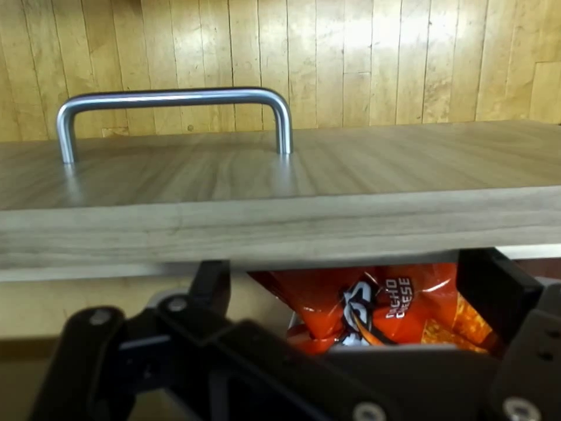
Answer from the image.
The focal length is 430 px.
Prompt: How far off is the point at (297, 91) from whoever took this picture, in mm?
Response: Around 904 millimeters.

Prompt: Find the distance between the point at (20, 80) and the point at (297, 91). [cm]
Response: ~57.7 centimeters

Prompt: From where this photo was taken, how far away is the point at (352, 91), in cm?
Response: The camera is 91.2 centimeters from the point at (352, 91).

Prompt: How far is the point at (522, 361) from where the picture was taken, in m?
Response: It's 0.082 meters away.

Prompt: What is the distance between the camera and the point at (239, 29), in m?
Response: It's about 0.860 meters away.

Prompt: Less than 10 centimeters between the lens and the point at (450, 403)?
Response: Yes

